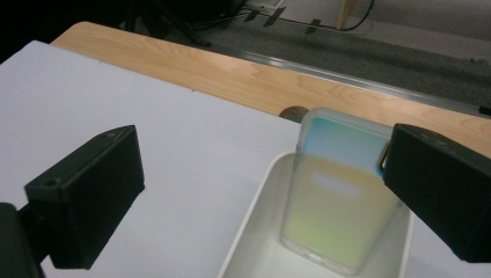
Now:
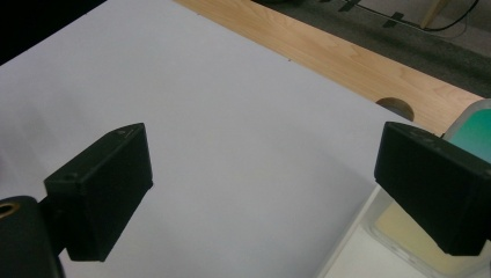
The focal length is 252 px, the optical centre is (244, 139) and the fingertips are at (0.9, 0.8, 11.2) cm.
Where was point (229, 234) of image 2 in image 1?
out of view
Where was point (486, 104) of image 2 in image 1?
[319, 113]
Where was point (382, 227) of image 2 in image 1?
[293, 238]
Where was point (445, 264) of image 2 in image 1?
[350, 258]
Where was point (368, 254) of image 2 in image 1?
[285, 266]
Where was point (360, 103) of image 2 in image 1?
[262, 118]
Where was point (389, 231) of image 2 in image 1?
[300, 239]
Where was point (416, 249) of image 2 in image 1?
[325, 250]
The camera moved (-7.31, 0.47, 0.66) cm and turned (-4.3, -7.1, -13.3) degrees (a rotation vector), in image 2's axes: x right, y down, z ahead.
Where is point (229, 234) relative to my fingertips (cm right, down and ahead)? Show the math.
In image 1: out of view, so can't triangulate
Depth ≈ 25.2 cm
Right of the camera = (x − centre x) × depth ÷ focal length = (229 − 244) × 25.2 ÷ 252 = -1.5 cm
Down from the camera = (y − centre y) × depth ÷ focal length = (234 − 139) × 25.2 ÷ 252 = 9.5 cm
Offset = (right, down, depth) − fingertips = (-1.5, 9.5, 25.2) − (0.9, 0.8, 11.2) = (-2.4, 8.7, 14.0) cm
Is that point where the fingertips would close? no
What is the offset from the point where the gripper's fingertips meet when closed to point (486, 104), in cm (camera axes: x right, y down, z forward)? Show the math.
In image 1: (319, 113)
Lens distortion: small
Without the rotation = (319, 113) rotated by (4.3, 7.1, 13.3) degrees = (362, 115)
Parallax in x = 362 − 486 = -124 px
Pixels from centre = 362 − 244 = 118 px
Depth = (focal length × move right − pixels from centre × move ahead) ÷ parallax = (252 × (-7.31) − 118 × 0.66) ÷ (-124) = (-1842.12 − 77.88) ÷ (-124) = -1920 ÷ (-124) = 15.5 cm
Right of the camera = (x − centre x) × depth ÷ focal length = (486 − 244) × 15.5 ÷ 252 = 14.9 cm
Down from the camera = (y − centre y) × depth ÷ focal length = (104 − 139) × 15.5 ÷ 252 = -2.2 cm
Offset = (right, down, depth) − fingertips = (14.9, -2.2, 15.5) − (0.9, 0.8, 11.2) = (14.0, -3.0, 4.3) cm
Is that point where the fingertips would close? no
